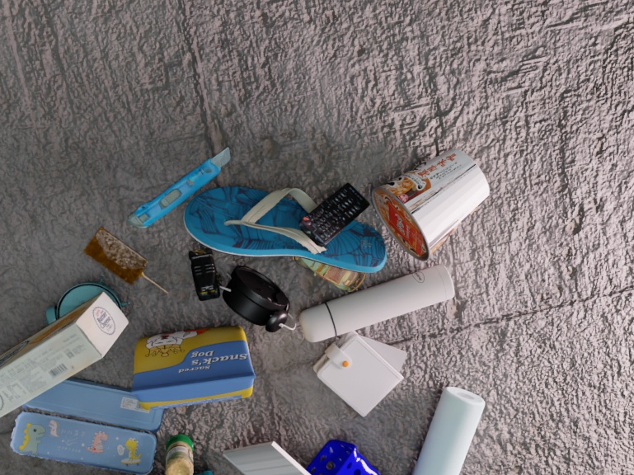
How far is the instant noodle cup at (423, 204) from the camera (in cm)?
104.4
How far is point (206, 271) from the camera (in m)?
1.04
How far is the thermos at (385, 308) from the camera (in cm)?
110.0
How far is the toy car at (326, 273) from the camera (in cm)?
108.2
